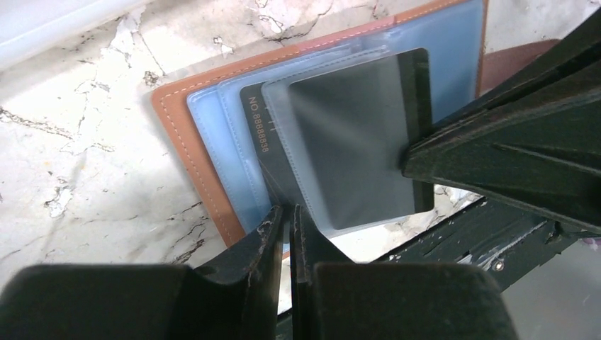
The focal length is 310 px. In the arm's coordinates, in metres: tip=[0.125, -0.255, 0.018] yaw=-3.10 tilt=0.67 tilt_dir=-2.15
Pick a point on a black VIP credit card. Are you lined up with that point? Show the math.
Black VIP credit card: pixel (278, 175)
Where the gripper would land, going straight down: (280, 204)
Error right in the image ≈ -0.005 m
Error up in the image ≈ 0.020 m
Image right, in the arm's axes = (cos(yaw), sin(yaw)) = (cos(-3.10), sin(-3.10)) = (-0.999, -0.042)
Image up, in the arm's axes = (-sin(yaw), cos(yaw)) = (0.042, -0.999)
Move = error right × image right + error up × image up = -0.005 × (-0.999, -0.042) + 0.020 × (0.042, -0.999) = (0.006, -0.020) m
Target = tip + move = (0.125, -0.255) + (0.006, -0.020) = (0.131, -0.275) m
Length of the move = √(0.006² + (-0.020)²) = 0.021 m
Lined up (within 0.02 m)? 0.021 ≥ 0.02, so no
